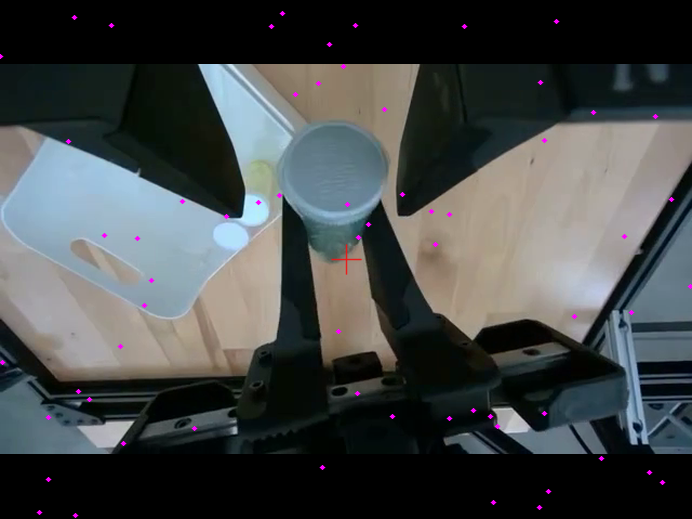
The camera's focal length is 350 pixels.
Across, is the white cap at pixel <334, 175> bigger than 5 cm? No
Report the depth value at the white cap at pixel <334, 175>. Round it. Depth: 9 cm.
